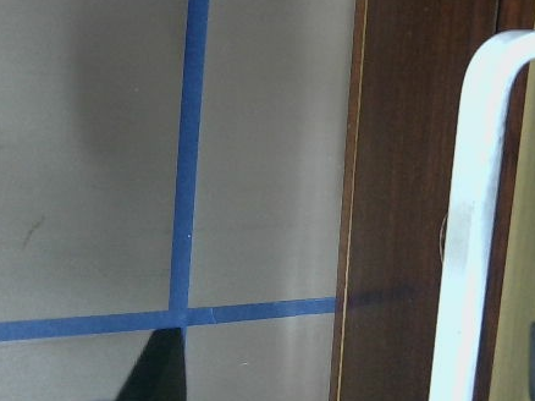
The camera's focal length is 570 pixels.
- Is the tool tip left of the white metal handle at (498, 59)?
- yes
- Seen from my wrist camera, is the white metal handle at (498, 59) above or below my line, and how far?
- up by 7.8 cm
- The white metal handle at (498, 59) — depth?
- about 15.4 cm
